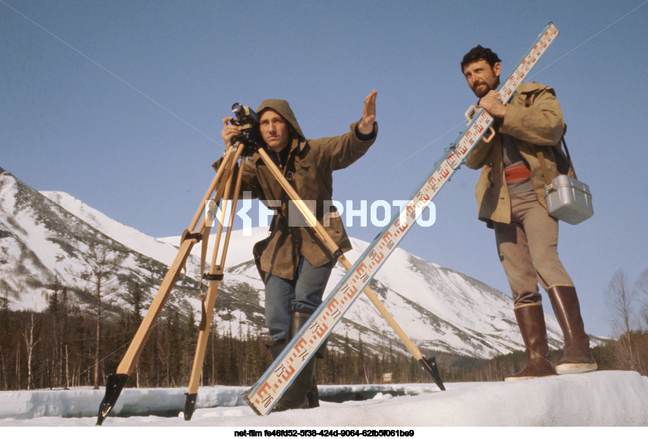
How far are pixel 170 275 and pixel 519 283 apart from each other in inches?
103

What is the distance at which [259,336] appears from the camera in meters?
77.6

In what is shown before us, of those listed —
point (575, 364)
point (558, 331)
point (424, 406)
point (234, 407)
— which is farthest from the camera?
point (234, 407)

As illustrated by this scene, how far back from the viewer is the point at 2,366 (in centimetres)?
4841

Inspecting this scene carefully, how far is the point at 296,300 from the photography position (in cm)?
341

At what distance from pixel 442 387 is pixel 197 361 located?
5.82 feet

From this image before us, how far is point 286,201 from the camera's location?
3865 mm

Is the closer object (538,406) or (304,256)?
(538,406)

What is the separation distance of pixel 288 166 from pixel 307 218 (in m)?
0.78

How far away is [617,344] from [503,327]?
318 cm

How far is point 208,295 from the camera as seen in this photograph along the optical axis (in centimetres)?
317

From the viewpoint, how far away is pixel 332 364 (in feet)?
189

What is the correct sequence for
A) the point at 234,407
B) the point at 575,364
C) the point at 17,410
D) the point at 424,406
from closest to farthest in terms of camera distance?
the point at 424,406
the point at 575,364
the point at 17,410
the point at 234,407

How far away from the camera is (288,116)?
378cm

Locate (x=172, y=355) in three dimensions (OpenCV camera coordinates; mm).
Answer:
(-17887, 15980, 52281)

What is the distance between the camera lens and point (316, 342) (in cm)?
259

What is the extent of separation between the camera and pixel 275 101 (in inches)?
151

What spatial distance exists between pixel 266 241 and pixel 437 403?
223cm

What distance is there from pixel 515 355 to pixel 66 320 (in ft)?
217

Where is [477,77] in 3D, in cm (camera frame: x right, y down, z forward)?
(135, -125, 391)

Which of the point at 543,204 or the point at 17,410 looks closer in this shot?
the point at 543,204

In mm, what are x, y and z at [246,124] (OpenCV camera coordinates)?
(-624, -765, 3578)

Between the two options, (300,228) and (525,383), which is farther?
(300,228)
